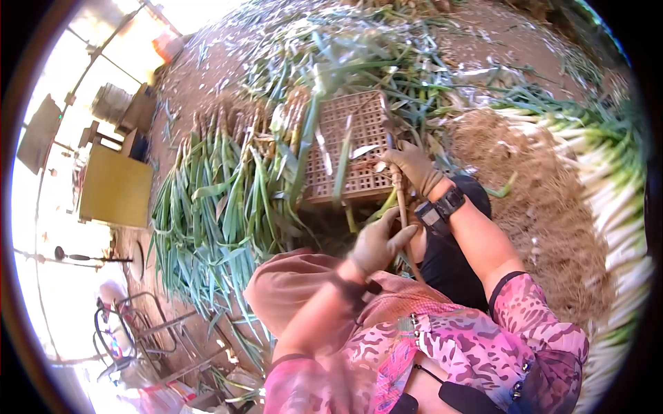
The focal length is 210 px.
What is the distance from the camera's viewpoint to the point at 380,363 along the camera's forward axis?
20.8 cm

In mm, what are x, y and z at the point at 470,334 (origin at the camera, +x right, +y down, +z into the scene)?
(164, 154, 187)

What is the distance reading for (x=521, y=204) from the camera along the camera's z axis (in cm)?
55.8

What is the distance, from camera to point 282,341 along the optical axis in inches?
12.34

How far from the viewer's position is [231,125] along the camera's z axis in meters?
0.86

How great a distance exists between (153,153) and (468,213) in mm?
2657

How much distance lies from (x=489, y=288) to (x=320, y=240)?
680 mm

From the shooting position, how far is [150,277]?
133.0 centimetres

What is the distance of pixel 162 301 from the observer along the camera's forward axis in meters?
1.21

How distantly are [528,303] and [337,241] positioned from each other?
82.1 cm

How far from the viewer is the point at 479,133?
27.88 inches

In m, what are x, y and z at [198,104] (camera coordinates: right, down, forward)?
(-1.292, -0.975, 1.500)

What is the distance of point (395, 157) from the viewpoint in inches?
14.63

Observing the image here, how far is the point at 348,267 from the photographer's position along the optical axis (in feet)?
1.18

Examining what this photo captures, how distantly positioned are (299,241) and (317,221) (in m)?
0.11

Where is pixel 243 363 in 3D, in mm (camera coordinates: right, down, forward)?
(-575, 953, 959)

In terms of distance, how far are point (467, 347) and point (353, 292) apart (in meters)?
0.21
